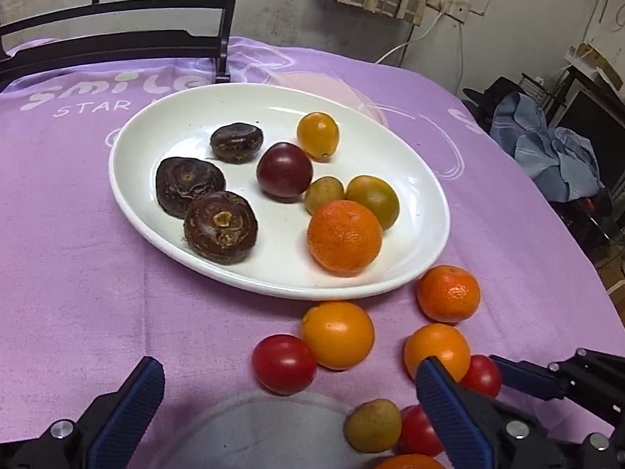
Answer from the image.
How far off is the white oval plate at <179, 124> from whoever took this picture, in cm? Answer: 25.6 centimeters or so.
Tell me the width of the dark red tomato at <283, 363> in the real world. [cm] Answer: It measures about 2.7 centimeters.
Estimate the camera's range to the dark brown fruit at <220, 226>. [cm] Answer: The depth is 17.4 centimeters.
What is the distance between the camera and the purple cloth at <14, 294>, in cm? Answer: Estimated at 14.6 centimeters.
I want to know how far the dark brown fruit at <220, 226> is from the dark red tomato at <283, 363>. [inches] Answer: They're about 3.1 inches apart.
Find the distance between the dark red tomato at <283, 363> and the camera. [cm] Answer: I'd estimate 14.3 centimeters.
